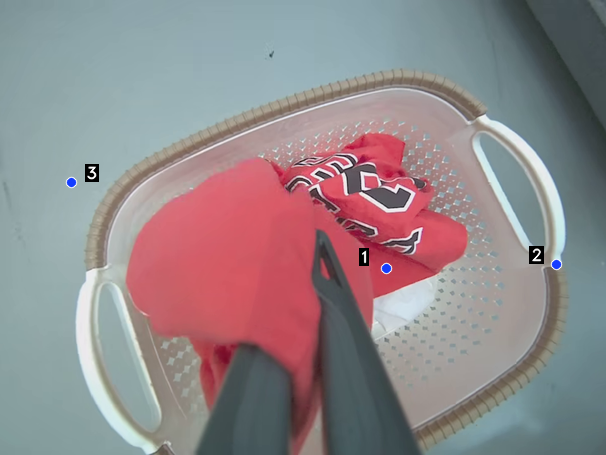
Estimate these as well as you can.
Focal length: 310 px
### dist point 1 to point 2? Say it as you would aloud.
twelve centimetres

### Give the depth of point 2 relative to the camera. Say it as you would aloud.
nineteen centimetres

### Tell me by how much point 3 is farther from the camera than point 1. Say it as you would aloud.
nine centimetres

